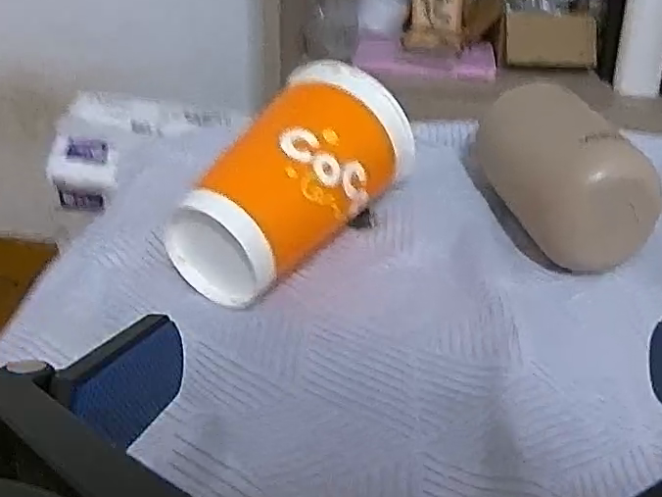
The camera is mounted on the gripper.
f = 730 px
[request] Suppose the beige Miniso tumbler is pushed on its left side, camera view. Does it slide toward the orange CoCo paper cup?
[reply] No
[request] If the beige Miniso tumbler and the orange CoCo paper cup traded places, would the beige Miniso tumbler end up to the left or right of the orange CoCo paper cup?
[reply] Left
